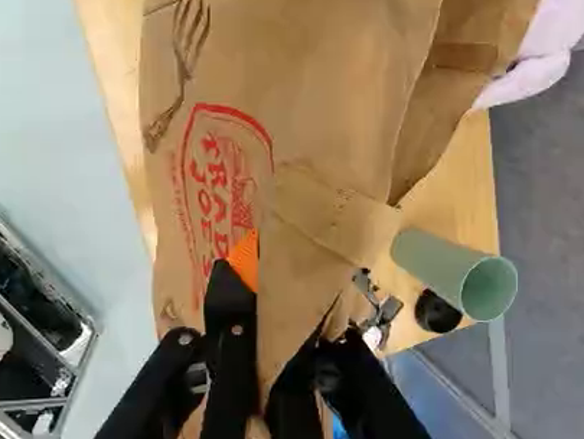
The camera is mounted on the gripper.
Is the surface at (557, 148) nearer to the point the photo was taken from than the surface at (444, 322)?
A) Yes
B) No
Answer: A)
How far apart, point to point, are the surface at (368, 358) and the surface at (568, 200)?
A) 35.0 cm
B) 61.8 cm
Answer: B)
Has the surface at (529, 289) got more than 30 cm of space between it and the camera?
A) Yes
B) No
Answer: A)
